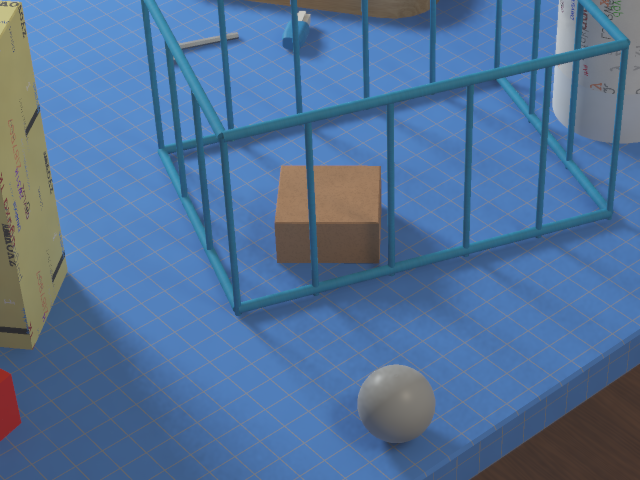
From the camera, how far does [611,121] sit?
3.639ft

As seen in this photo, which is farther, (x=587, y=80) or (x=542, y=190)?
(x=587, y=80)

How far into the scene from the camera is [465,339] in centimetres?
97.3

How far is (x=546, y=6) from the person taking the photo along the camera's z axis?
1260 millimetres

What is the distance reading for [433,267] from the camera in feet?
3.36

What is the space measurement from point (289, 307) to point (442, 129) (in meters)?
0.21

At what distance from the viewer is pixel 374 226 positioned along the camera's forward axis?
1010 mm

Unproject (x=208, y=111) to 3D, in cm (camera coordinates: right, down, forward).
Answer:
(-6.3, -7.3, 92.9)

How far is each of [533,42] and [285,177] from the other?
0.644ft

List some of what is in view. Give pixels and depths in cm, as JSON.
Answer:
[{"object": "plug", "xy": [302, 28], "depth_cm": 122.4}]

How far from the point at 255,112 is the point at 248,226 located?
12.9 cm

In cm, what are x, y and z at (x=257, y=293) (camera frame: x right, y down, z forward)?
(-3.8, 3.3, 101.1)

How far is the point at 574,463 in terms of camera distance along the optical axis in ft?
6.95

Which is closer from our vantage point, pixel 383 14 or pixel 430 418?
pixel 430 418

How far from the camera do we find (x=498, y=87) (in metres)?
1.18

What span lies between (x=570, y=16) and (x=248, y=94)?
0.24 metres

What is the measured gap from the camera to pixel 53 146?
3.738ft

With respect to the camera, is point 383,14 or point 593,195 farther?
point 383,14
